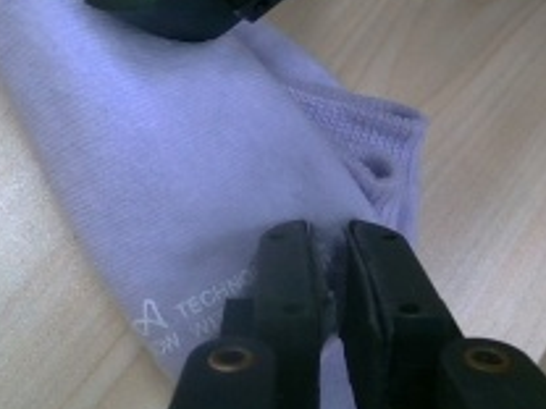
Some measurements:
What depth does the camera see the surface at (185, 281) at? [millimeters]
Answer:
92
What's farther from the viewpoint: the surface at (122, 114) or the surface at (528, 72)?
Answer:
surface at (528, 72)
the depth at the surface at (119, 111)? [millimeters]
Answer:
99
